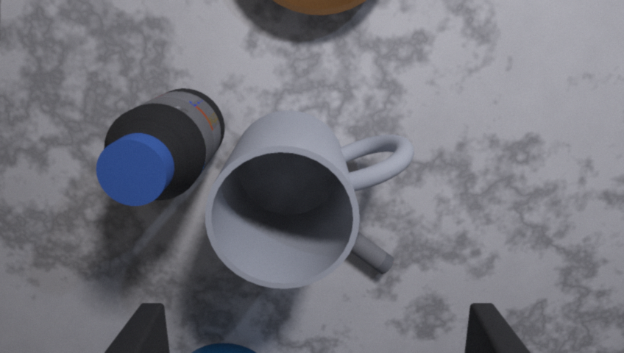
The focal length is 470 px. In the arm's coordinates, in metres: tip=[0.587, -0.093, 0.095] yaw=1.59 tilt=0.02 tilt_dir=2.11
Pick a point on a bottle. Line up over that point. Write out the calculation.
Bottle: at (160, 147)
Where the gripper would land: (310, 173)
Offset right in the image: about -0.067 m
Offset up in the image: about 0.041 m
Image right, in the arm's axes = (cos(yaw), sin(yaw)) = (cos(1.59), sin(1.59)) = (-0.019, 1.000)
Image up, in the arm's axes = (-sin(yaw), cos(yaw)) = (-1.000, -0.019)
Move = offset right * image right + offset up * image up = -0.067 * (-0.019, 1.000) + 0.041 * (-1.000, -0.019) = (-0.040, -0.068) m
Goal = tip + move = (0.587, -0.093) + (-0.040, -0.068) = (0.547, -0.161) m
Distance to move = sqrt((-0.040)^2 + (-0.068)^2) = 0.079 m
Lined up to begin with (within 0.02 m)? 0.079 >= 0.02, so no
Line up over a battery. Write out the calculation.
Battery: at (371, 254)
Where the gripper would land: (310, 173)
Offset right in the image: about 0.040 m
Offset up in the image: about -0.053 m
Image right, in the arm's axes = (cos(yaw), sin(yaw)) = (cos(1.59), sin(1.59)) = (-0.019, 1.000)
Image up, in the arm's axes = (-sin(yaw), cos(yaw)) = (-1.000, -0.019)
Move = offset right * image right + offset up * image up = 0.040 * (-0.019, 1.000) + (-0.053) * (-1.000, -0.019) = (0.052, 0.041) m
Goal = tip + move = (0.587, -0.093) + (0.052, 0.041) = (0.639, -0.052) m
Distance to move = sqrt(0.052^2 + 0.041^2) = 0.066 m
Lined up to begin with (within 0.02 m)? 0.066 >= 0.02, so no
